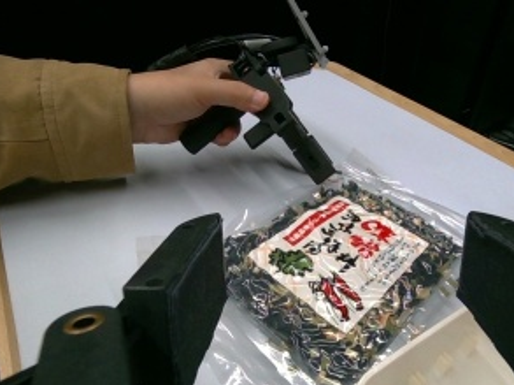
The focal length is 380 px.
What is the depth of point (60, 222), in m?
0.34
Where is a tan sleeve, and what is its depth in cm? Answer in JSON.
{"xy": [35, 116], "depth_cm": 31.0}
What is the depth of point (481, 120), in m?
1.74
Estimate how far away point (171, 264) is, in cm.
7.3
